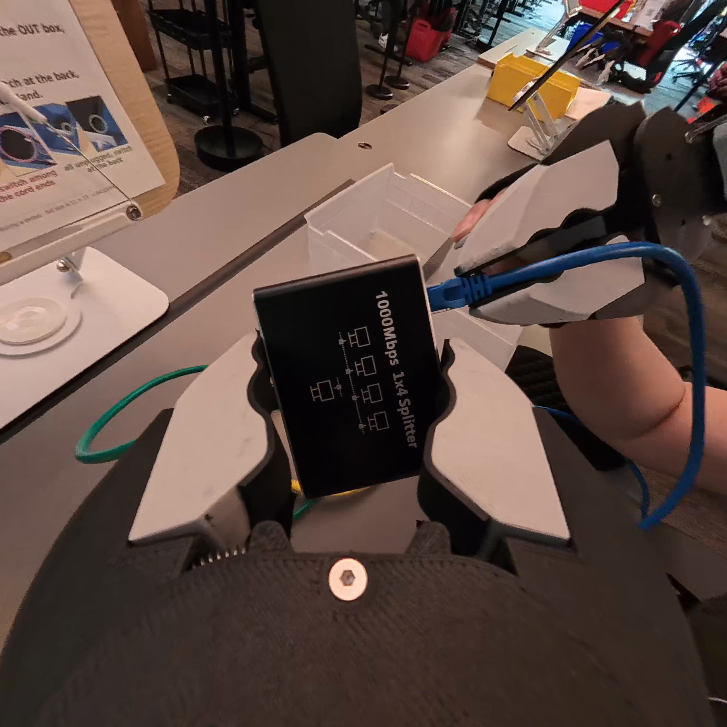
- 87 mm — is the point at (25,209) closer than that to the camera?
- no
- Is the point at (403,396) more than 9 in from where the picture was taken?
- no
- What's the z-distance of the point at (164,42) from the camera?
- approximately 245 cm
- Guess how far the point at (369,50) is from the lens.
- approximately 338 cm
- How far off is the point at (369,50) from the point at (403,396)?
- approximately 472 cm
